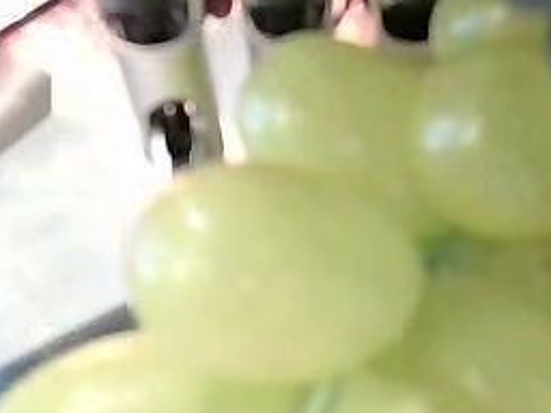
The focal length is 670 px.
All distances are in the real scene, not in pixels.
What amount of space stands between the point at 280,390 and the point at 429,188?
1.23 inches

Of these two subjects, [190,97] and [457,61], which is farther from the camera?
[190,97]

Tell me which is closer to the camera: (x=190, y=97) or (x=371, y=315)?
(x=371, y=315)

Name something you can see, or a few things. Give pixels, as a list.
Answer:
- grapes (358,396)

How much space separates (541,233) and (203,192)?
1.69 inches

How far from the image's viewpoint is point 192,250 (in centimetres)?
6.7

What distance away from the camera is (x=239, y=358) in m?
0.07

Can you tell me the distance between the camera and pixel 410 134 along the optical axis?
0.283 ft

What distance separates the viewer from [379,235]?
0.07m

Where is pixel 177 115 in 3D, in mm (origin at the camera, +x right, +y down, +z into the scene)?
(-17, -16, 127)

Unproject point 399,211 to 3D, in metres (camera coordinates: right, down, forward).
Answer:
(0.016, 0.001, 0.084)

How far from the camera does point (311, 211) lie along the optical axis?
7.1 centimetres

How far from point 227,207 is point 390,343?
25mm

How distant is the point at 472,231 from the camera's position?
85 mm

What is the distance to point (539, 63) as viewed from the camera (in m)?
0.07

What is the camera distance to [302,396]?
78mm

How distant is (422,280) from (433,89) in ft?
0.08
